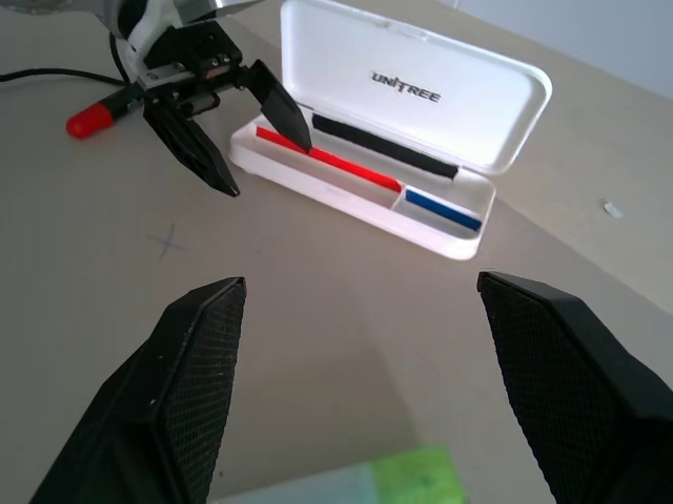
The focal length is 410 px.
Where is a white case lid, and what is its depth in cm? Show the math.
Position in the image: (480, 123)
Edges: (282, 41), (531, 128)
Span in the image = √((531 - 282)² + (128 - 41)²) = 264 px
Real span ≈ 16.8 cm
Depth = focal length × real span / span in the image = 410 × 16.8 / 264 = 26.1 cm
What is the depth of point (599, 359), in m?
0.06
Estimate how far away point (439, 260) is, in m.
0.23
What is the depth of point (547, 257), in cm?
24.1
